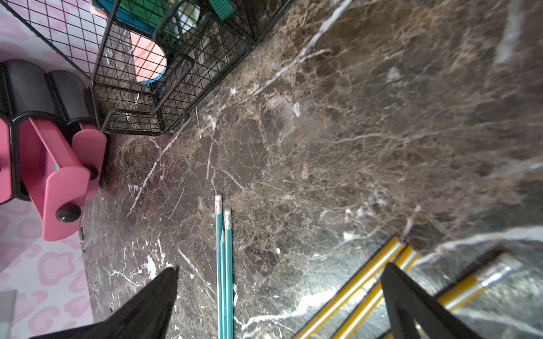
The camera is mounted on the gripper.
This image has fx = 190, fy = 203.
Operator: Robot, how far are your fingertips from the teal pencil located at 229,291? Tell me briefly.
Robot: About 14.7cm from the teal pencil located at 229,291.
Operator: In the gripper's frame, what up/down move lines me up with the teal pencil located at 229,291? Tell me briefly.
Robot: Go 11.9cm down.
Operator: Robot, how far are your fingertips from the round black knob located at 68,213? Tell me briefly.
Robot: About 40.8cm from the round black knob located at 68,213.
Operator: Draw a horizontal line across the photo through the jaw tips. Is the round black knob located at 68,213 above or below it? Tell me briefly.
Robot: In the photo, the round black knob located at 68,213 is above the jaw tips.
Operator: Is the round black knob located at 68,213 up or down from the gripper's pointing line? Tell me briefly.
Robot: You'd move down.
